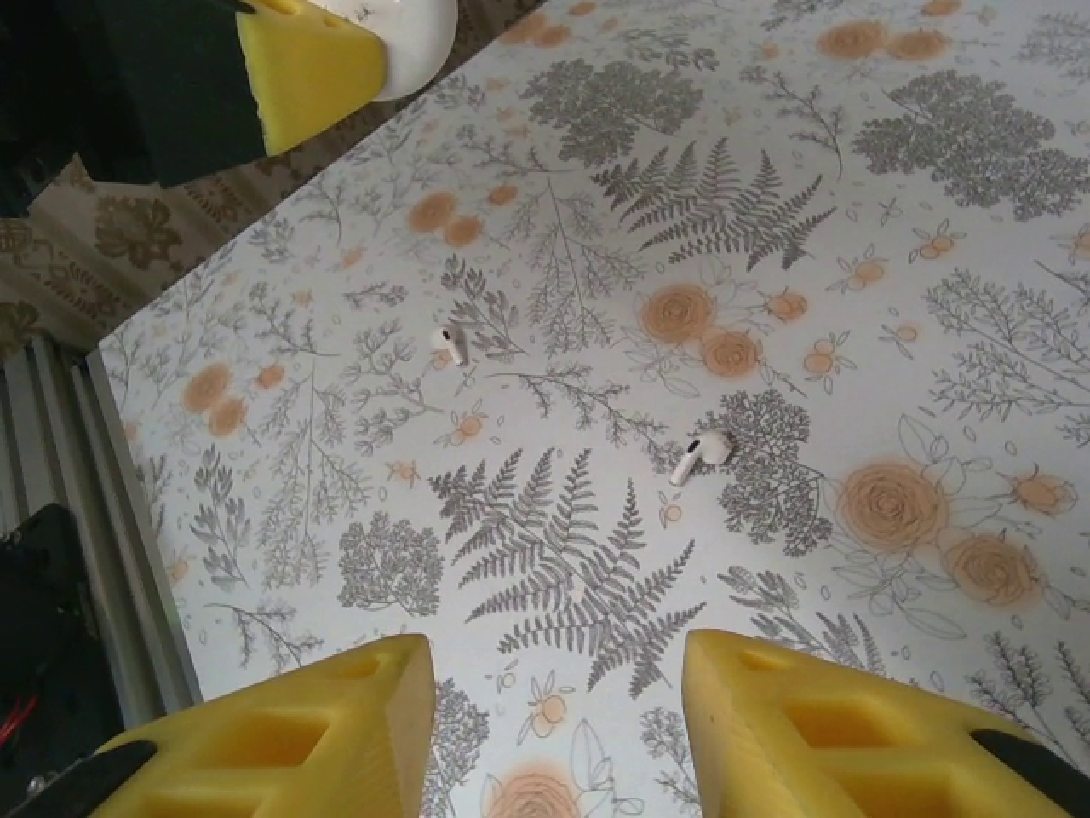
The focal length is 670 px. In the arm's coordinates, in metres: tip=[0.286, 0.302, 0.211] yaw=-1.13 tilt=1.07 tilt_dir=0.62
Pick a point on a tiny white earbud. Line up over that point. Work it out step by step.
Tiny white earbud: pixel (445, 339)
Going straight down, the gripper lands at: (719, 782)
Error right in the image ≈ -0.123 m
Error up in the image ≈ 0.237 m
Image right, in the arm's axes = (cos(yaw), sin(yaw)) = (cos(-1.13), sin(-1.13)) = (0.427, -0.904)
Image up, in the arm's axes = (-sin(yaw), cos(yaw)) = (0.904, 0.427)
Move = error right × image right + error up × image up = -0.123 × (0.427, -0.904) + 0.237 × (0.904, 0.427) = (0.162, 0.212) m
New position = tip + move = (0.286, 0.302) + (0.162, 0.212) = (0.448, 0.514) m
Distance to move = √(0.162² + 0.212²) = 0.267 m
Already lined up (within 0.02 m)? 0.267 ≥ 0.02, so no
